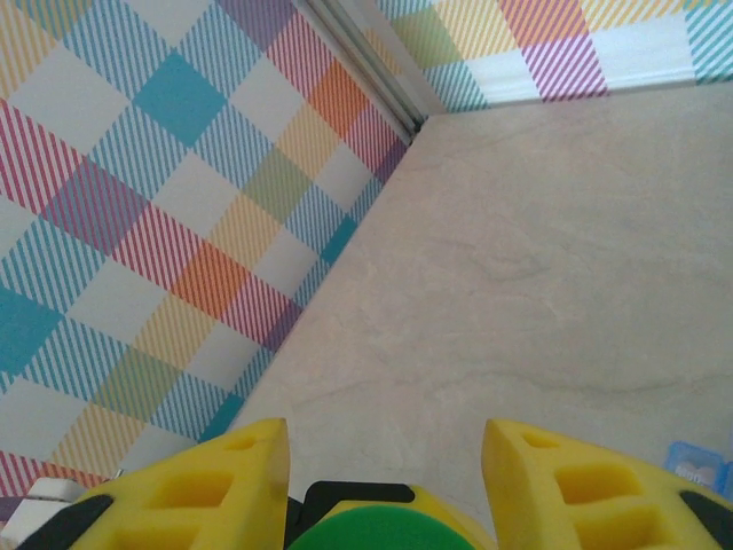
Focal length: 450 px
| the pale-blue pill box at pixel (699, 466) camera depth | 0.280 m |
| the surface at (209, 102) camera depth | 0.600 m |
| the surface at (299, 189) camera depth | 0.711 m |
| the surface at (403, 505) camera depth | 0.138 m |
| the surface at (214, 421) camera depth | 0.702 m |
